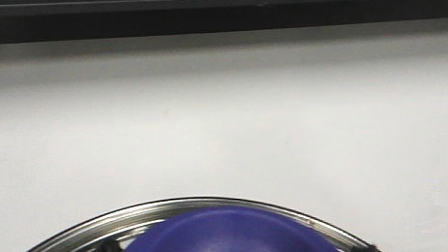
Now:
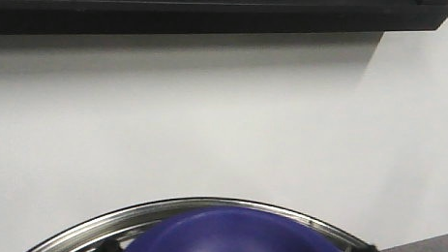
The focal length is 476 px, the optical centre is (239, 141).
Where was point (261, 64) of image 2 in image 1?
[425, 57]
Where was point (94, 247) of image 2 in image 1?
moved
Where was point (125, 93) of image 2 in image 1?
[283, 93]
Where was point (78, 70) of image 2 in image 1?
[241, 71]
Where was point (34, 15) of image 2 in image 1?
[215, 17]
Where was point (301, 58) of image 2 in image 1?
out of view
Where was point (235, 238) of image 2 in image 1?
moved
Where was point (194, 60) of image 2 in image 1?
[353, 56]
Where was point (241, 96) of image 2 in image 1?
[401, 93]
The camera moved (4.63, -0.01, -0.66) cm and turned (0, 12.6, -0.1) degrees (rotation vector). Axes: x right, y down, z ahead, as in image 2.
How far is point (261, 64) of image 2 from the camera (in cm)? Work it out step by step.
In image 1: (425, 57)
Lens distortion: small
Without the rotation = (425, 57) rotated by (0, -12.6, 0.1) degrees = (312, 62)
Disparity in x = 312 − 261 = 51 px
Pixels from centre = 312 − 239 = 73 px
Depth = (focal length × move right − pixels from centre × move ahead) / disparity = (476 × 4.63 − 73 × (-0.66)) / 51 = (2203.88 − (-48.18)) / 51 = 2252.06 / 51 = 44.2 cm
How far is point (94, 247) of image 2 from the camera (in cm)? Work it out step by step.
In image 1: it moved, so can't triangulate
Depth ≈ 18.3 cm
